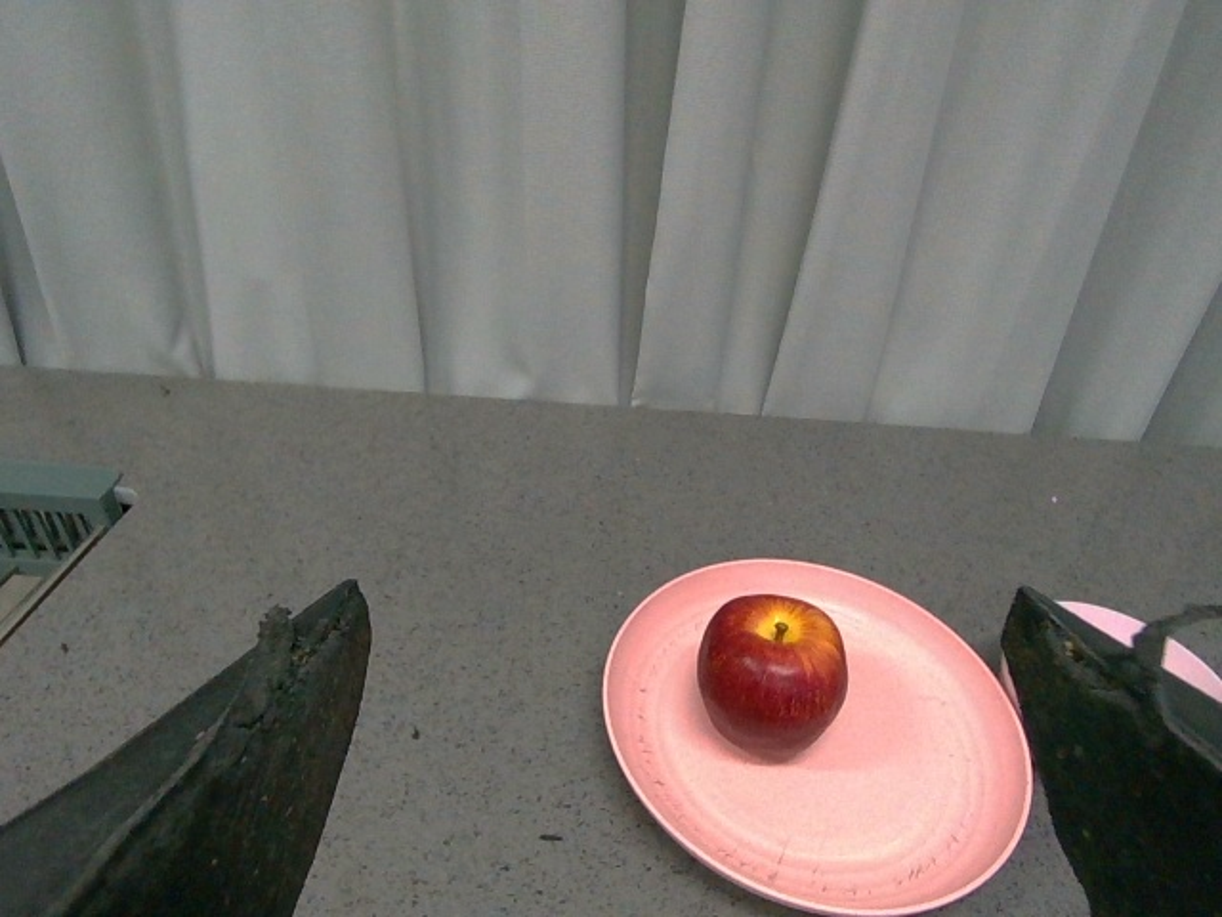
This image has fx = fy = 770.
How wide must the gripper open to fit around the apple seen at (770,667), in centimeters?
7.5 cm

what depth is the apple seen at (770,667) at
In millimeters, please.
374 mm

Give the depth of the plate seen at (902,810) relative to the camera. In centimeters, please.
38.7 cm

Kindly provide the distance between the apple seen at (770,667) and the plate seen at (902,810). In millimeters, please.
105 mm

